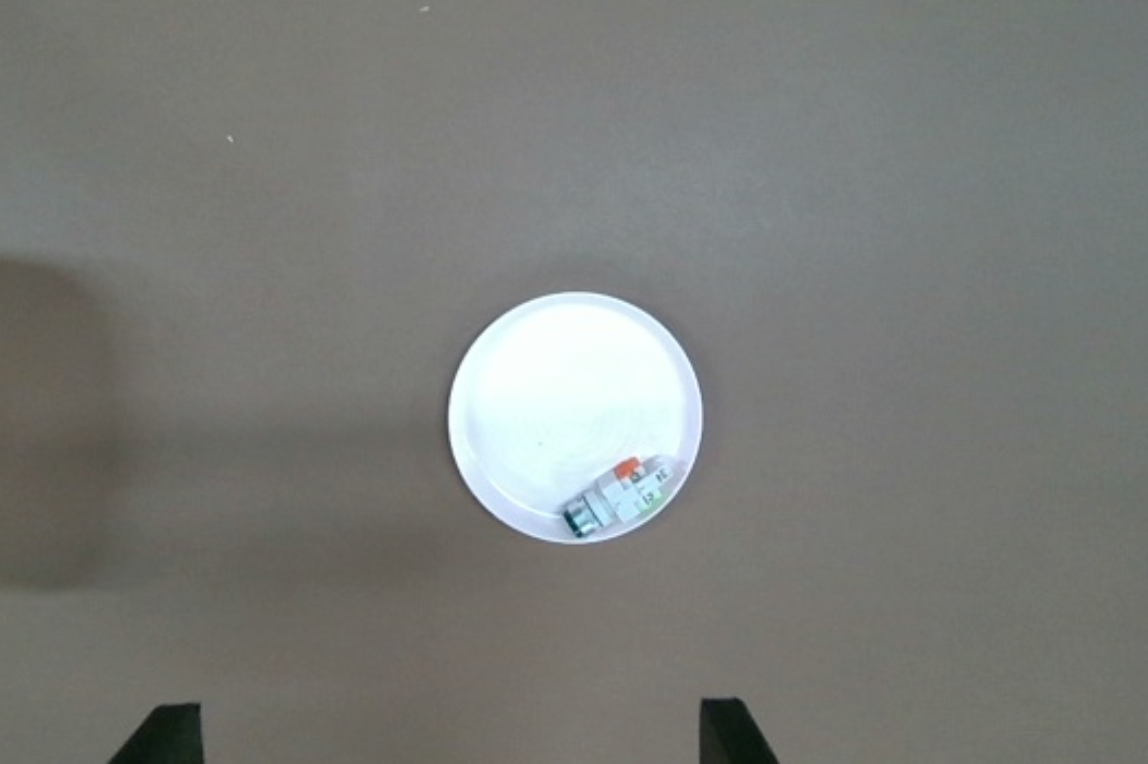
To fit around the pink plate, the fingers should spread 18.6 cm.
